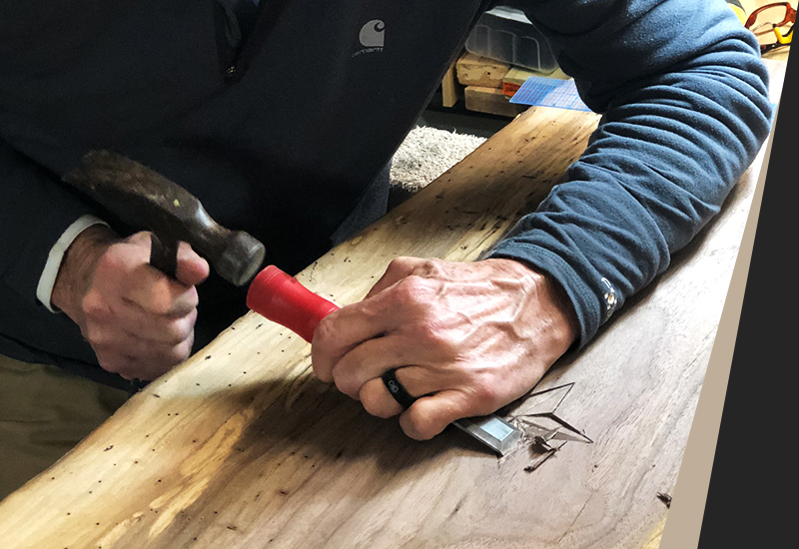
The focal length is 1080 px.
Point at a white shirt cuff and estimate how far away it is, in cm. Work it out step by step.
Pixel: (59, 258)
Edge pixels: (38, 298), (86, 215)
Size in the image = sqrt((86 - 38)**2 + (298 - 215)**2) = 96 px
True size ~ 8.0 cm
Depth = focal length * true size / size in the image = 1080 * 8.0 / 96 = 90.0 cm
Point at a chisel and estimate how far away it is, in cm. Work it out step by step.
Pixel: (315, 307)
Edge pixels: (253, 281), (514, 445)
Size in the image = sqrt((514 - 253)**2 + (445 - 281)**2) = 308 px
True size ~ 23.1 cm
Depth = focal length * true size / size in the image = 1080 * 23.1 / 308 = 81.0 cm
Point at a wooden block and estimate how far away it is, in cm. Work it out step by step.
Pixel: (490, 102)
Edge pixels: (464, 94), (524, 110)
Size in the image = sqrt((524 - 464)**2 + (110 - 94)**2) = 62 px
True size ~ 10.5 cm
Depth = focal length * true size / size in the image = 1080 * 10.5 / 62 = 182.9 cm
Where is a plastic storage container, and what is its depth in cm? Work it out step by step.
Pixel: (511, 40)
Edge pixels: (475, 25), (556, 62)
Size in the image = sqrt((556 - 475)**2 + (62 - 25)**2) = 89 px
True size ~ 14.2 cm
Depth = focal length * true size / size in the image = 1080 * 14.2 / 89 = 172.3 cm
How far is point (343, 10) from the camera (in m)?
0.910
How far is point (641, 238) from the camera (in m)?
0.832
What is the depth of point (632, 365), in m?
0.798
